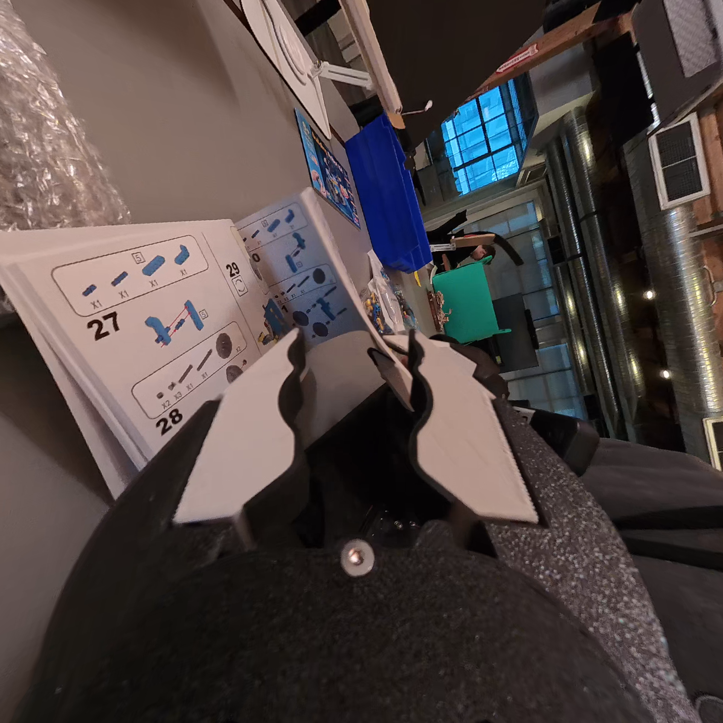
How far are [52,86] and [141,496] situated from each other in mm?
165

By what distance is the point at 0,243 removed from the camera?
0.312ft

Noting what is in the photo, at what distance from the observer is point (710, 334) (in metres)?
2.826

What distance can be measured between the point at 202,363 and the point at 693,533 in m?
0.386

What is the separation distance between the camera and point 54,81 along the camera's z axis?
0.396ft

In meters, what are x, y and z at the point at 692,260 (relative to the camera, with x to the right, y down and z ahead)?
(3.039, -0.932, 2.786)

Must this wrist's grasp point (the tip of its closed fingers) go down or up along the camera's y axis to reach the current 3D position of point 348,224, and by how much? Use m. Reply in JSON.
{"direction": "up", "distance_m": 0.238}

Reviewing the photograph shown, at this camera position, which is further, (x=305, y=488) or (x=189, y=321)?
(x=189, y=321)

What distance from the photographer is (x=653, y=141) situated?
105.51 inches

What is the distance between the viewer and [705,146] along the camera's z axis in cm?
307.8

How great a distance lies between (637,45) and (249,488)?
3.926ft

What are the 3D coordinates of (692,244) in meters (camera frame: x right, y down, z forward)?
(3.026, -1.066, 2.774)

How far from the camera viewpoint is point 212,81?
0.952ft

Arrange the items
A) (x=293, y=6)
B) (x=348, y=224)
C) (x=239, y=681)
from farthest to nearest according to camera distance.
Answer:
(x=293, y=6), (x=348, y=224), (x=239, y=681)

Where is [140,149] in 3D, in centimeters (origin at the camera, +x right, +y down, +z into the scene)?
(-14.7, -14.1, 20.2)

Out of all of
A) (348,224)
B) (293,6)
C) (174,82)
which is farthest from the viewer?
(293,6)

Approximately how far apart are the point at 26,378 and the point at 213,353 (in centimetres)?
7.2

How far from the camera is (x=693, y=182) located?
260.4 centimetres

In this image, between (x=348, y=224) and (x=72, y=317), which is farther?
(x=348, y=224)

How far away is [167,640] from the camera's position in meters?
0.043

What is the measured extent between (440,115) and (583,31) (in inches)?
182.19

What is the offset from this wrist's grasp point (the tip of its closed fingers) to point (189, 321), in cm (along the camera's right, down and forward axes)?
(-8.7, -0.6, 0.1)

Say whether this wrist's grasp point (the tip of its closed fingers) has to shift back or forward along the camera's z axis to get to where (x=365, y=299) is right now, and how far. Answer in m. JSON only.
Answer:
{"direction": "forward", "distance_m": 0.387}

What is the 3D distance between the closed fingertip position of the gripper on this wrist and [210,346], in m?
0.083

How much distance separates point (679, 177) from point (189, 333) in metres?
4.096

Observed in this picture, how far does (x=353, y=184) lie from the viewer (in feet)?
2.182

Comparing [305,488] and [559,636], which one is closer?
[559,636]
